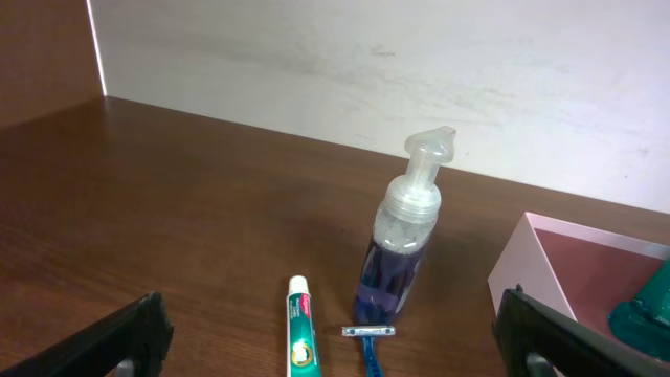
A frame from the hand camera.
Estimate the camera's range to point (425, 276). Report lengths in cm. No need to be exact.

37 cm

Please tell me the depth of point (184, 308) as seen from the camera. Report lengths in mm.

289 mm

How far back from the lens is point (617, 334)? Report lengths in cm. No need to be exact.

33 cm

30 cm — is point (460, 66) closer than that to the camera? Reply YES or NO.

NO

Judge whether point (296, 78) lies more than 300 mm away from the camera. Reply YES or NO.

YES

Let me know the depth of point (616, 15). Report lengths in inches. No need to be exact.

19 in

